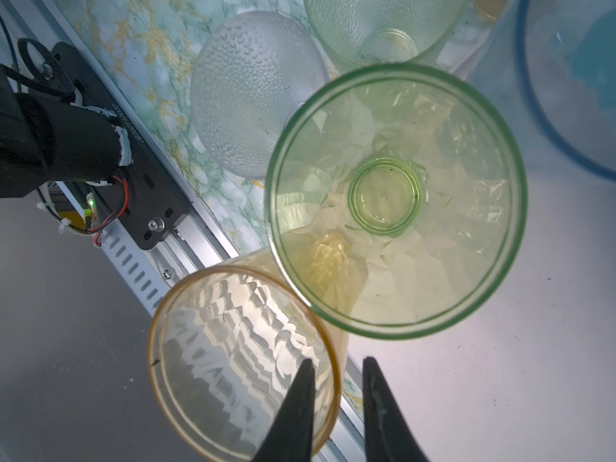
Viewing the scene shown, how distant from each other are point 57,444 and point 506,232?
55.1 cm

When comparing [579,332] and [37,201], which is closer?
[579,332]

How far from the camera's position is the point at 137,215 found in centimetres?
28.5

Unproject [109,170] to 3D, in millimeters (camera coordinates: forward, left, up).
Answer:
(268, 186, 54)

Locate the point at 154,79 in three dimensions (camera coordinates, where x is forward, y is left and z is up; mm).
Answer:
(267, 147, 138)

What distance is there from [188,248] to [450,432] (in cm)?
30.2

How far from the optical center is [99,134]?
250 millimetres

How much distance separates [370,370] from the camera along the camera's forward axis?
0.288 ft

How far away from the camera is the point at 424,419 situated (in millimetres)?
233

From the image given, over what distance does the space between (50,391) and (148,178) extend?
0.303 meters

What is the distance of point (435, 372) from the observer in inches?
8.80

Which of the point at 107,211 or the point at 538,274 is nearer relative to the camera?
the point at 538,274

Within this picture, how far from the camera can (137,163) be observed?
0.907ft

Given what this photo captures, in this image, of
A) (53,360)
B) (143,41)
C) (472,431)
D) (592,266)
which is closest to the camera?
(592,266)

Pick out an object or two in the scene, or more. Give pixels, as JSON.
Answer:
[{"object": "amber tumbler", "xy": [227, 360]}]

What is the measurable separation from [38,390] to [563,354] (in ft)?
1.911

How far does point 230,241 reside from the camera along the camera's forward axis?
0.269 metres

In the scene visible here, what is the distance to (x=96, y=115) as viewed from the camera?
257 mm
